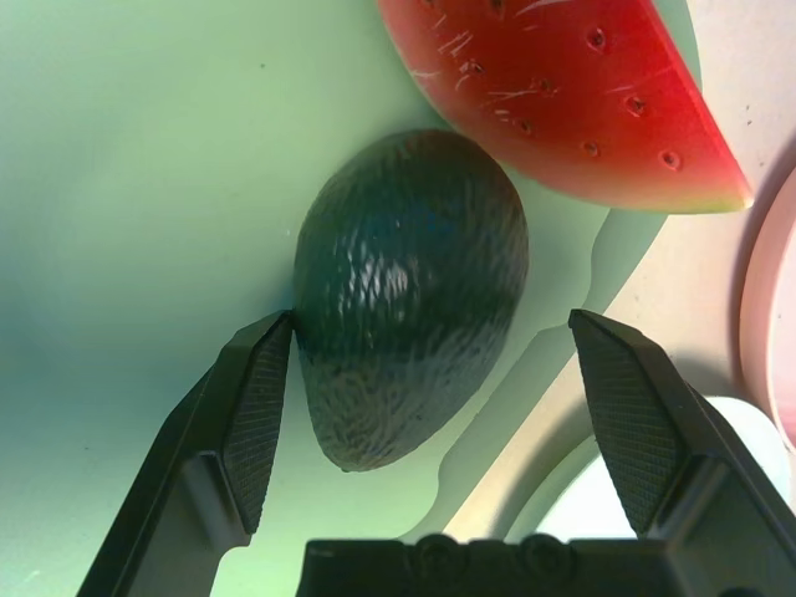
Any idea how wide the dark green avocado located at (411, 274) is in inches? Reply in plain English.
Around 2.3 inches, I'd say.

Where along the depth axis is the dark green avocado located at (411, 274), counting from the camera in inches? Reply in plain English.
Roughly 4.2 inches from the viewpoint.

Taking depth into account, what's the distance between the pale pink plate located at (769, 286) and the dark green avocado located at (411, 274) in inches? Reply in plain English.
It's about 7.3 inches.

What's the z-distance of the pale pink plate located at (769, 286) from the camera in inches? Reply in plain English.
Approximately 8.2 inches.

